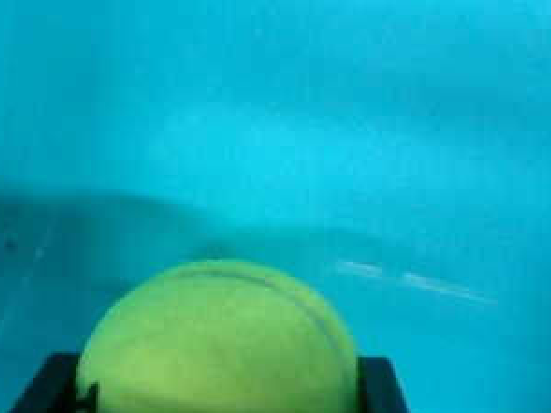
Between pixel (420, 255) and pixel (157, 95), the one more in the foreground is pixel (157, 95).
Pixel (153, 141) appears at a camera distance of 18 cm.
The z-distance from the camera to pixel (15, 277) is 20 cm.
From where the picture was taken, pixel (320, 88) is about 18 cm away.
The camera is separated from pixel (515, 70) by 18 cm.
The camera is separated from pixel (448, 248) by 20 cm.
